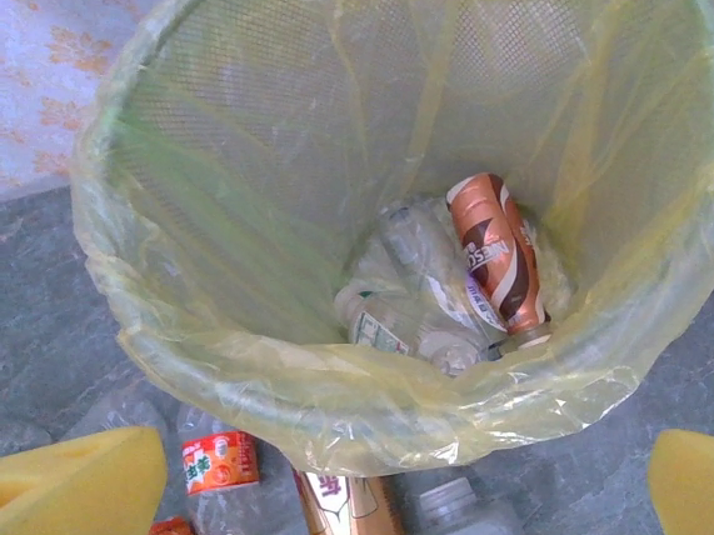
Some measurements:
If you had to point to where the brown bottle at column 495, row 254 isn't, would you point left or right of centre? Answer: left
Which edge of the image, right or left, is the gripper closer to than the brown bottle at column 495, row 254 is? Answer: left
